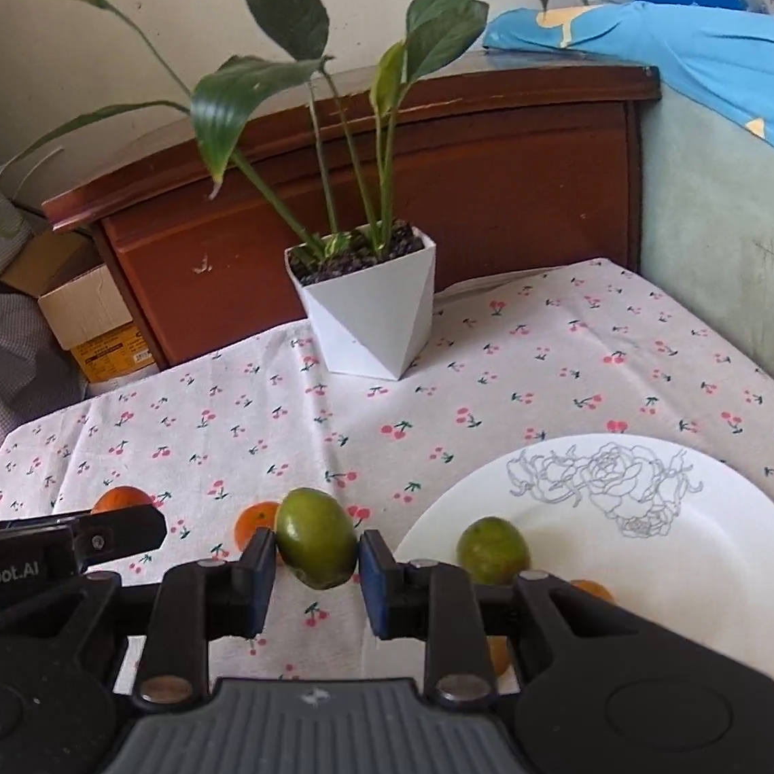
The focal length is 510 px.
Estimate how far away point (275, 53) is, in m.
0.584
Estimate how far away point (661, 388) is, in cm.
25.6
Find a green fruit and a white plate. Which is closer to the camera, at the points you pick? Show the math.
Green fruit: at (317, 537), depth ~ 14.0 cm
White plate: at (729, 543), depth ~ 16.6 cm
Compare the depths: 14.0 < 16.6
Closer to the camera: green fruit
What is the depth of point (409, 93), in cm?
28.5
